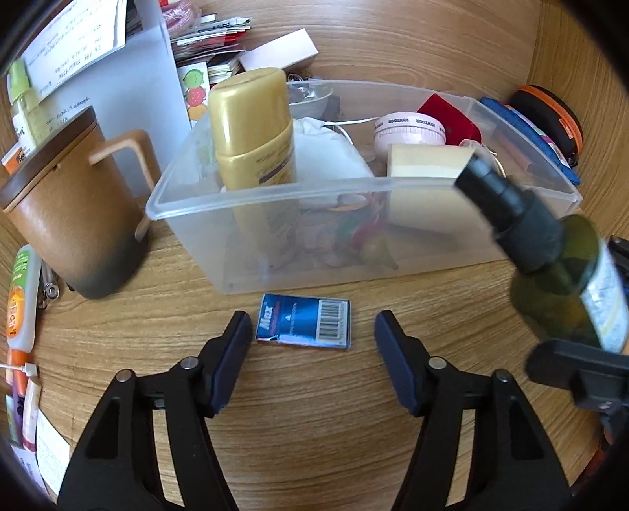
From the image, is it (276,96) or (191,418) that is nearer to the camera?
(191,418)

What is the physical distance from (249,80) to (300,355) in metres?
0.124

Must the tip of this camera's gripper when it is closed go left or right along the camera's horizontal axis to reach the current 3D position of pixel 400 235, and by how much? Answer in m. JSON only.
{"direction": "right", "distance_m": 0.039}

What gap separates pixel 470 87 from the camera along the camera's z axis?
268mm

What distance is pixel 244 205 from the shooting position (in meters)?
0.079

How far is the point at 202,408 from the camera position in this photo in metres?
0.060

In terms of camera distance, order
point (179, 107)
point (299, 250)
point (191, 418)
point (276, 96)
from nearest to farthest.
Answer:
point (191, 418)
point (276, 96)
point (299, 250)
point (179, 107)

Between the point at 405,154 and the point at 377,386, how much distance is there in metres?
0.128

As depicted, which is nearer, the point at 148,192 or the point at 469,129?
the point at 469,129

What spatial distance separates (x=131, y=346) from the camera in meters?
0.111

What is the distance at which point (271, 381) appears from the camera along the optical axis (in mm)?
108

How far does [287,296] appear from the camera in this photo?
128 mm

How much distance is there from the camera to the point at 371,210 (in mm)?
89

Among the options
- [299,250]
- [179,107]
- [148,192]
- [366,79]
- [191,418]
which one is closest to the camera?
[191,418]

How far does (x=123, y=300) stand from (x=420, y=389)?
183mm

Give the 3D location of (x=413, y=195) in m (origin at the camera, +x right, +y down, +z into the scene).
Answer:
(0.037, -0.022, 0.083)

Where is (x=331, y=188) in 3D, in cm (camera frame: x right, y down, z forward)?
(0.6, -2.2, 7.7)

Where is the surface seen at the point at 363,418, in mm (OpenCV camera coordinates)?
(24, 79, 96)

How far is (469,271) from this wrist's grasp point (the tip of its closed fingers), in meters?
0.113

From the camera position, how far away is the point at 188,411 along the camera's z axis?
0.052 metres

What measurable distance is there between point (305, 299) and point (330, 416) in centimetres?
6.3

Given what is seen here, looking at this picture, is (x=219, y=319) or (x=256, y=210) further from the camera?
(x=219, y=319)

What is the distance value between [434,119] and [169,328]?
0.763 ft

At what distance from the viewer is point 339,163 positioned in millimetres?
150

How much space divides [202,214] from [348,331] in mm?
86

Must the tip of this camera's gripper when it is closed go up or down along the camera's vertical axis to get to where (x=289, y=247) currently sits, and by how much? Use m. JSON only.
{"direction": "up", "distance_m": 0.038}

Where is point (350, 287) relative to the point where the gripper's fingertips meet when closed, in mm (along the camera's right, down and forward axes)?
(22, -15, 10)
